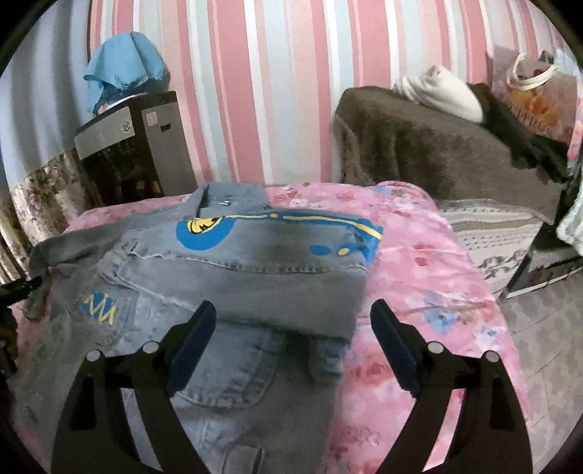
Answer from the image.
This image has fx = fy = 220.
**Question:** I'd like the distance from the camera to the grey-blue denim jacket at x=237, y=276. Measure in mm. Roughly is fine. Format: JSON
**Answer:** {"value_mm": 225}

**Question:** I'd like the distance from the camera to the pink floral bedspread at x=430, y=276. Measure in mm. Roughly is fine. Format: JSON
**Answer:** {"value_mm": 233}

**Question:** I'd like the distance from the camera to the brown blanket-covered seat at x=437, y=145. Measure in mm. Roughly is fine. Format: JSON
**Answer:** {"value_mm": 343}

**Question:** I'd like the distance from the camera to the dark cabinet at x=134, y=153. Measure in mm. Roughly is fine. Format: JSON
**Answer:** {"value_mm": 560}

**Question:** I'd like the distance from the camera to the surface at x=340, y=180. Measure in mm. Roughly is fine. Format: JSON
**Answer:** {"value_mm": 926}

